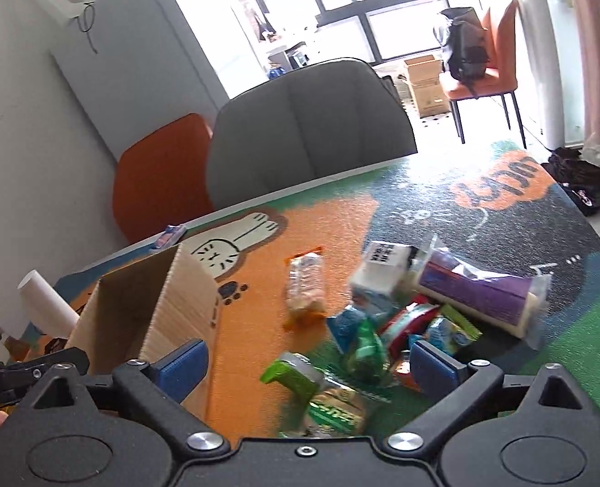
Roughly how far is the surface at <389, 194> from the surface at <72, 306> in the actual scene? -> About 683 mm
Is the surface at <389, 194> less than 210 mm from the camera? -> No
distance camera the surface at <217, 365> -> About 345 mm
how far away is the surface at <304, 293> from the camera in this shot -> About 345 mm
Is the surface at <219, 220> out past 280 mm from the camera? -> Yes
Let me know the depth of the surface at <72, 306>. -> About 627 mm
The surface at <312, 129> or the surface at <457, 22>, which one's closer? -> The surface at <312, 129>
